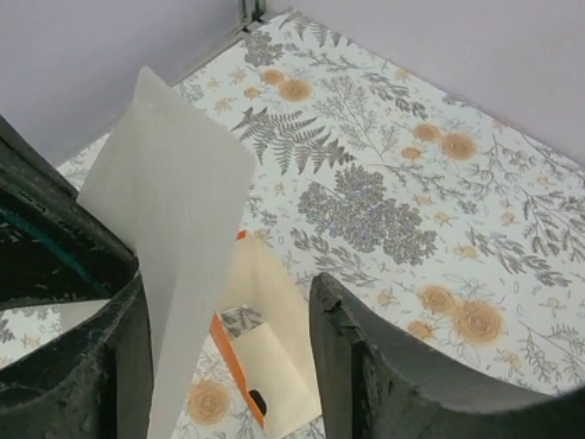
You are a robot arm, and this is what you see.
Input: What is the lateral distance, with direction, from the gripper tips to the paper seen at 167,181?
Output: Left 0.6 inches
Input: How much further along its pointing direction must the tool tip go to reach the level of the paper seen at 167,181?
Output: About 0.3 inches
